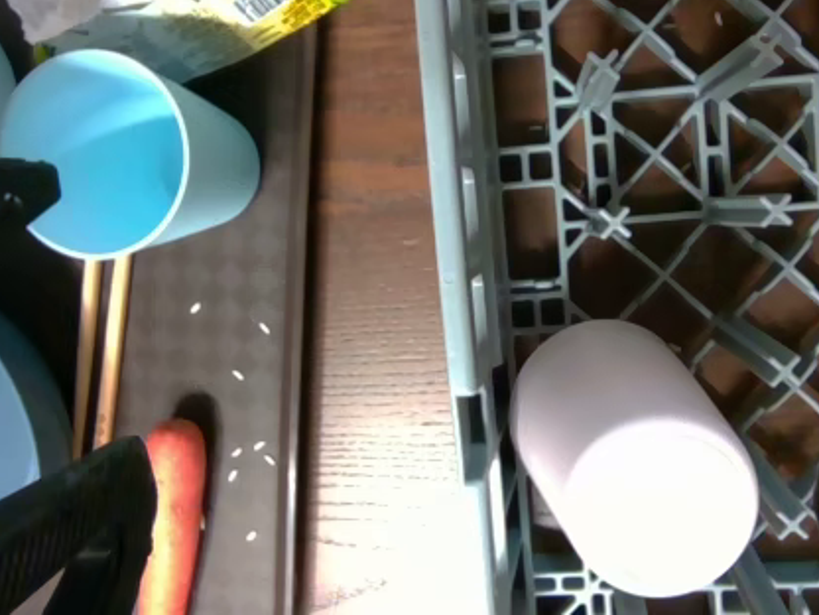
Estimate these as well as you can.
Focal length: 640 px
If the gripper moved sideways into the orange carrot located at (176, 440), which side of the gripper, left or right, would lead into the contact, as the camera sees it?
left
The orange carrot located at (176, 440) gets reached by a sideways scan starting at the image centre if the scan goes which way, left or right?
left
